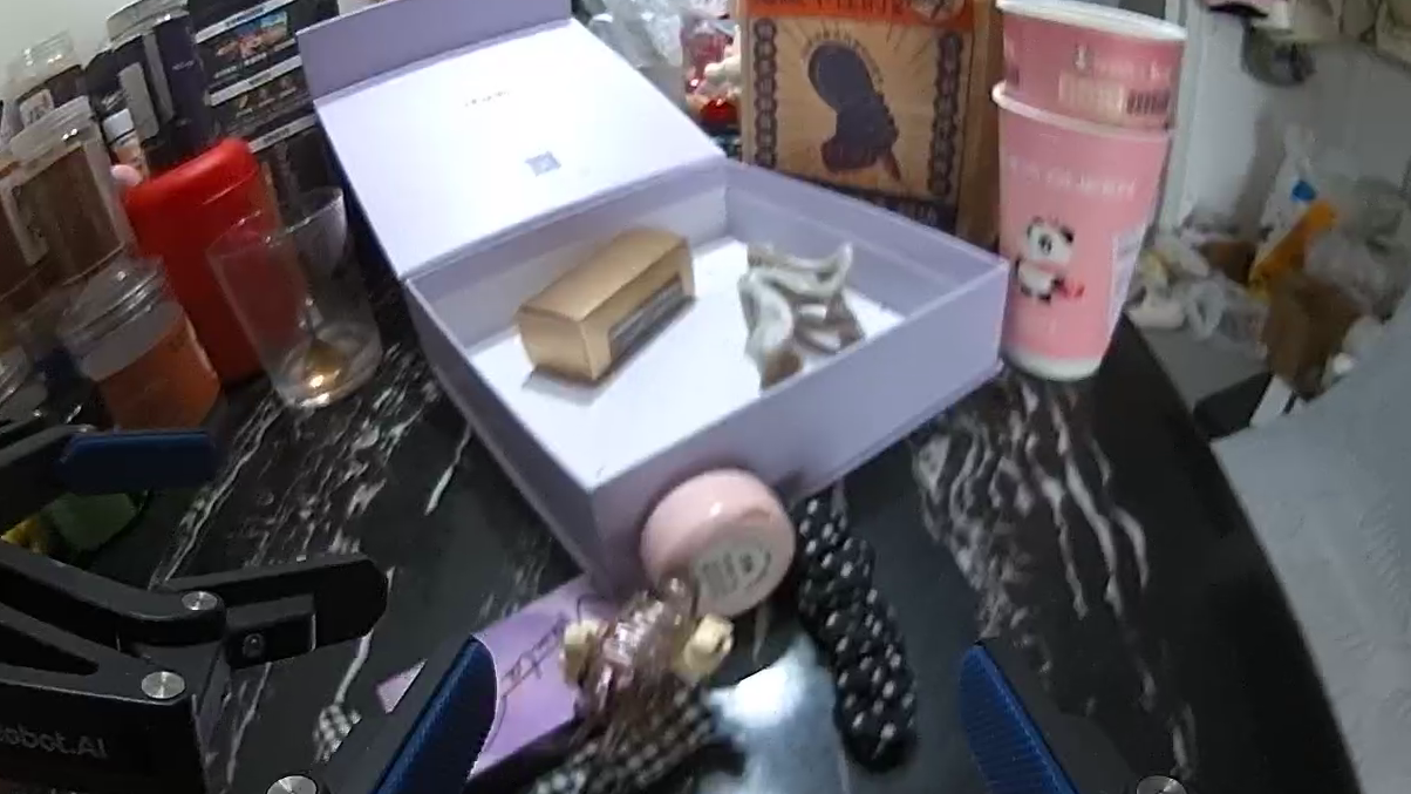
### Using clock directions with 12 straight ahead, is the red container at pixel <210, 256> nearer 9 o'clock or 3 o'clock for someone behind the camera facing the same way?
9 o'clock

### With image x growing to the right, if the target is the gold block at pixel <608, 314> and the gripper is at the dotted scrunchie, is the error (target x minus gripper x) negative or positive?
negative

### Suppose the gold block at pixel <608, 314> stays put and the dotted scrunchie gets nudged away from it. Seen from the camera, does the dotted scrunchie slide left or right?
right

